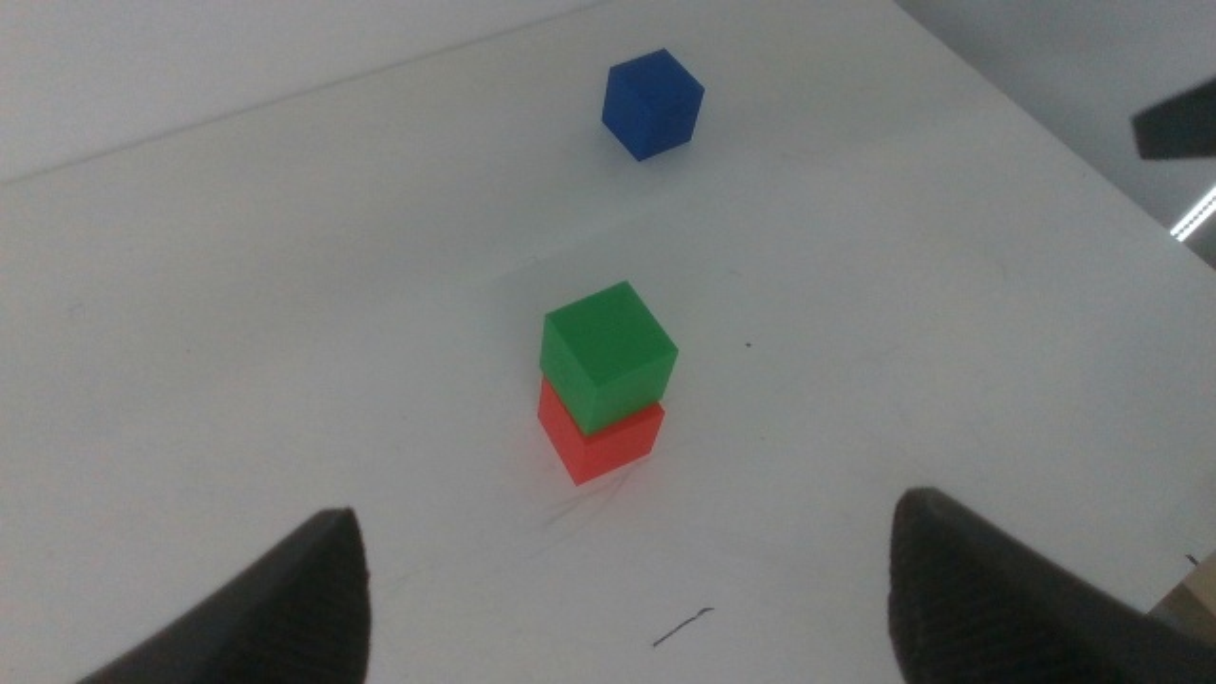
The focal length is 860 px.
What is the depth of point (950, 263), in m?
0.629
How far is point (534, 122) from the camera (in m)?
0.672
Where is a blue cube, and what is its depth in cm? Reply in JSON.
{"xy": [652, 101], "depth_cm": 61.4}
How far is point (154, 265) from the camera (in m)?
0.561
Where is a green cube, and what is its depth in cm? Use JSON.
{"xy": [610, 352], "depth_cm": 43.6}
